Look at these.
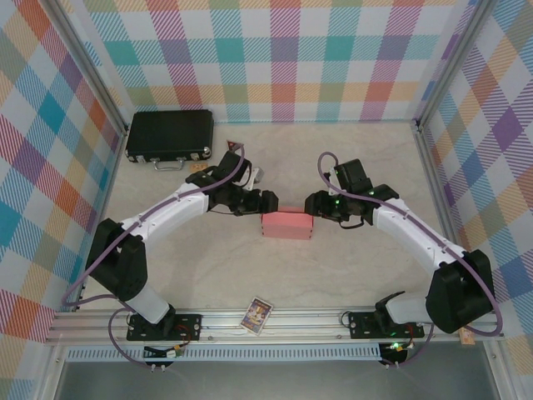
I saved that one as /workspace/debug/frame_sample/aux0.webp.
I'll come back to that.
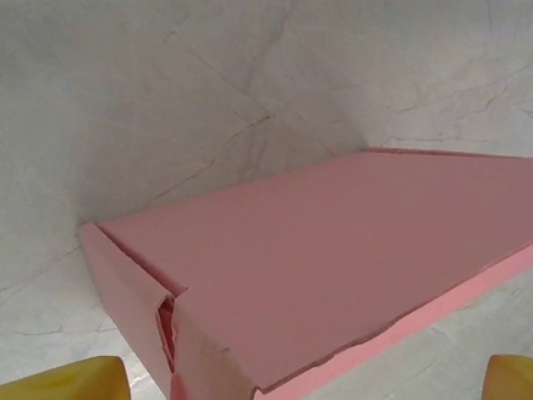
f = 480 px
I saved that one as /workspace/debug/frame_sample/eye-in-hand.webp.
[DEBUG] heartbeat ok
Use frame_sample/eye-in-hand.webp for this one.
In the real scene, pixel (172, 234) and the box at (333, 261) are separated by 64 mm, point to point.
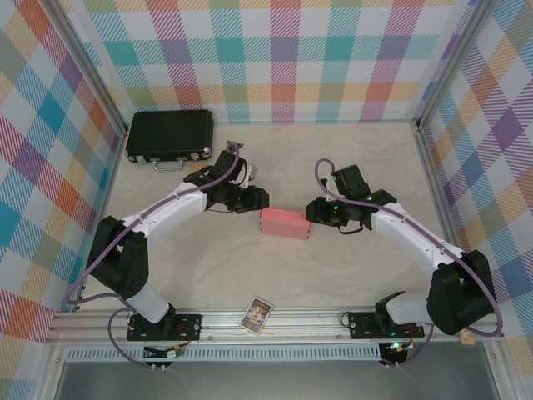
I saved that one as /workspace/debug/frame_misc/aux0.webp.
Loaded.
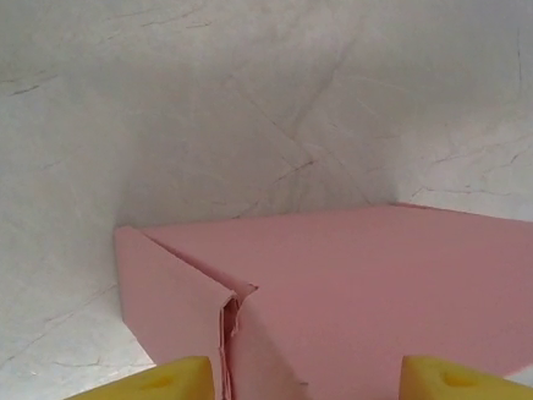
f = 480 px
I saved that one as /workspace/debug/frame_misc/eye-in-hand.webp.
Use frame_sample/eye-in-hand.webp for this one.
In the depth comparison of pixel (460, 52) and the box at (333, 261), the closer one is the box at (333, 261).
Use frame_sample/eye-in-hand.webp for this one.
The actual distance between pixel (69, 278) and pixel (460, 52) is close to 258 mm.
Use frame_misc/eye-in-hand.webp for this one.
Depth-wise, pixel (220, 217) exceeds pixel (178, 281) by 77 mm.
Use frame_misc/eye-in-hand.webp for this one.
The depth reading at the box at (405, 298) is 127 mm.
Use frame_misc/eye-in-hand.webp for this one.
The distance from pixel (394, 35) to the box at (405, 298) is 178 mm.
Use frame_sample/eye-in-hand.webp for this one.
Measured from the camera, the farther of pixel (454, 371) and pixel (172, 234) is pixel (454, 371).
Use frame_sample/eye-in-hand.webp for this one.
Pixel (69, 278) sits 197 mm from the camera.
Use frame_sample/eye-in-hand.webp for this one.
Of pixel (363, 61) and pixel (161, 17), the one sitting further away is pixel (363, 61).
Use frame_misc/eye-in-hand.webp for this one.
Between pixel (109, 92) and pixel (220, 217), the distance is 69 mm.
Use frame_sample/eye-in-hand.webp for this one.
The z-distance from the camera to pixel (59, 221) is 193 mm.
